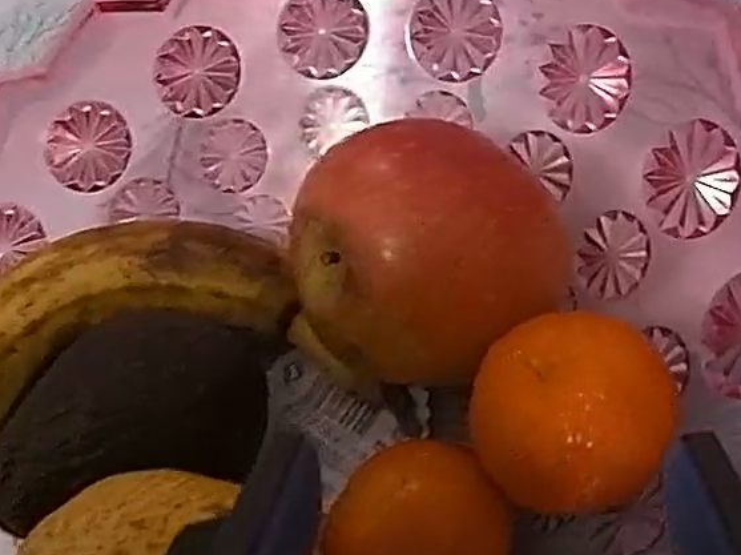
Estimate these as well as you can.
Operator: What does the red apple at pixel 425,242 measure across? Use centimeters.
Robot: 7 cm.
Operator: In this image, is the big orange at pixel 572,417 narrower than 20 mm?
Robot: No.
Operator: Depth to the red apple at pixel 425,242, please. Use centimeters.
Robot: 18 cm.
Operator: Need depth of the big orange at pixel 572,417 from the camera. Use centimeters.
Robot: 16 cm.
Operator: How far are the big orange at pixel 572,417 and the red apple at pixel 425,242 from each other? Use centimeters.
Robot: 5 cm.
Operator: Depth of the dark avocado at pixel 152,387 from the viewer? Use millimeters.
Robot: 176 mm.
